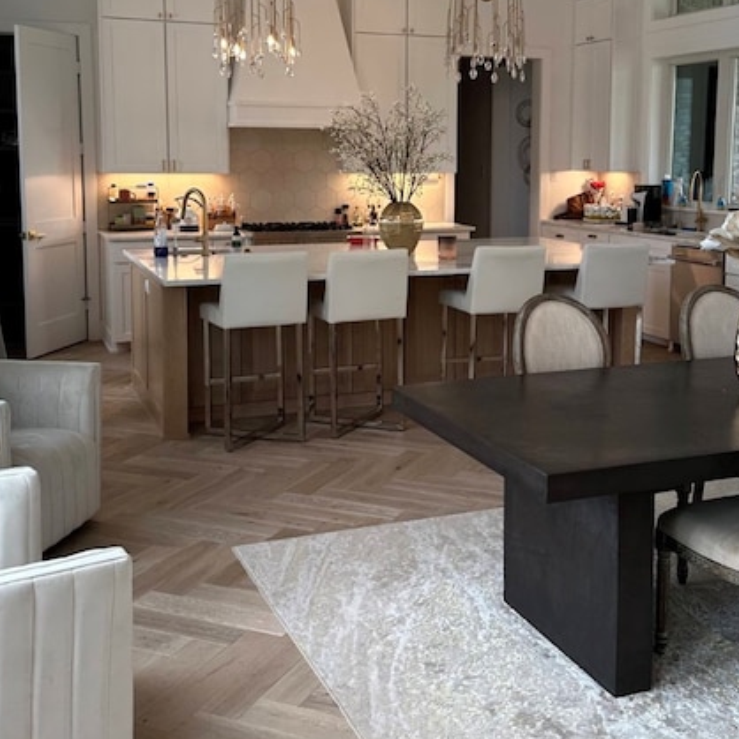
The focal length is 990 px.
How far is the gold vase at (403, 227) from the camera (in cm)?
551.6
